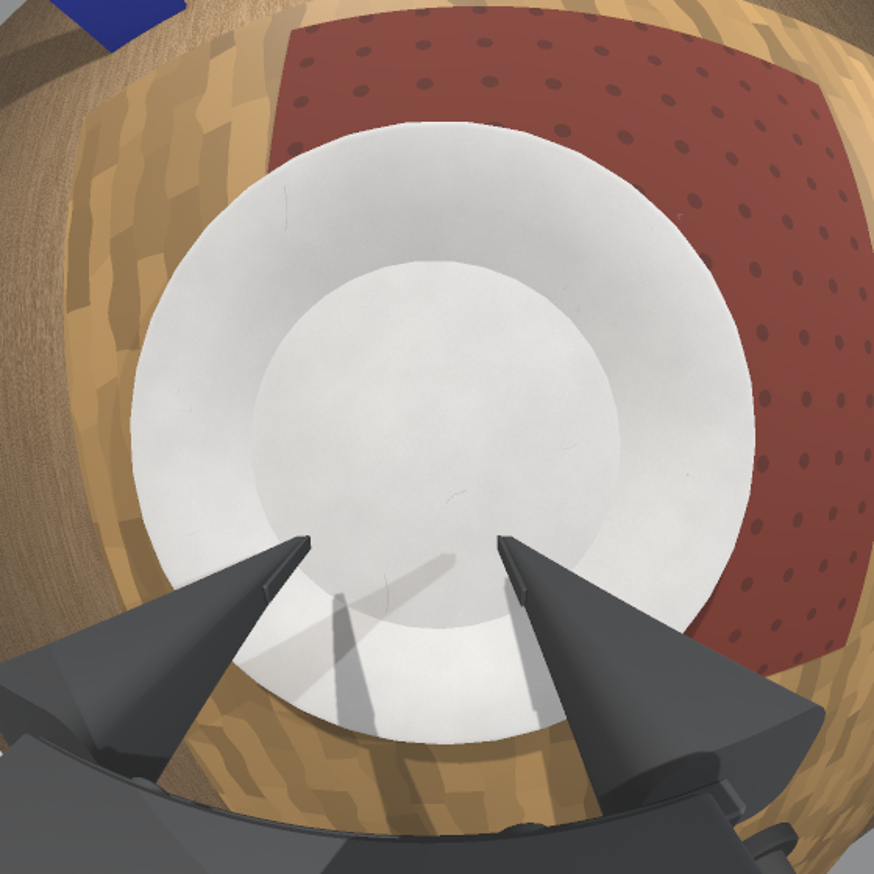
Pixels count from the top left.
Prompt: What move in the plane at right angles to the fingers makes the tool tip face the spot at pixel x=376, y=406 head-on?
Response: 0.4 in left / 1.7 in up

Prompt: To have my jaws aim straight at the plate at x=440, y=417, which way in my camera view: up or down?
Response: up

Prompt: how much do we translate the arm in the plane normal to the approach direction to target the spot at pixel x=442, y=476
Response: 0.5 in right / 0.8 in up

